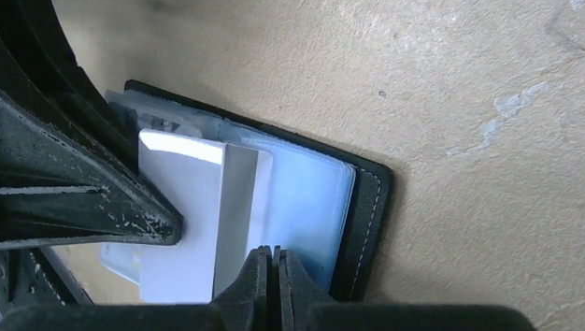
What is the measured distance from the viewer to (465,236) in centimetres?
11.9

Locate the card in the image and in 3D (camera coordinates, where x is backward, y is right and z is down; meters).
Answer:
(194, 218), at (-0.171, -0.041, 0.022)

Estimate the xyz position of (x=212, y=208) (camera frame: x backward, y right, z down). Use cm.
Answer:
(-16.6, -3.3, 1.8)

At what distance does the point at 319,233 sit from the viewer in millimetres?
143

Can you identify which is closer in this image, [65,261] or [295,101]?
[295,101]

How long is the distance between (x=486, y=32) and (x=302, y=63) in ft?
0.201

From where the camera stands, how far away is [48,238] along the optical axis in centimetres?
15.6

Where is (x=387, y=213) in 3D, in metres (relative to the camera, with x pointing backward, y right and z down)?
(-0.133, 0.031, 0.016)

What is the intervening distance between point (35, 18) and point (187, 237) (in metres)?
0.104

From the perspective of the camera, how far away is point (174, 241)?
0.167 metres

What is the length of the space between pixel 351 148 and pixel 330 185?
15 mm

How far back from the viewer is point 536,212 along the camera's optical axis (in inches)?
4.22

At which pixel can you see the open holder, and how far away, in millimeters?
(367,218), 133 millimeters

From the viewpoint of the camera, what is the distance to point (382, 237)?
13.6 cm

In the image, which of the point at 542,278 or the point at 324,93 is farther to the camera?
the point at 324,93

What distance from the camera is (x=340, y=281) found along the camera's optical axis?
0.465 feet

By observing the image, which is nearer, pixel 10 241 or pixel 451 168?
pixel 451 168

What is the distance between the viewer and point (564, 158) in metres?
0.102
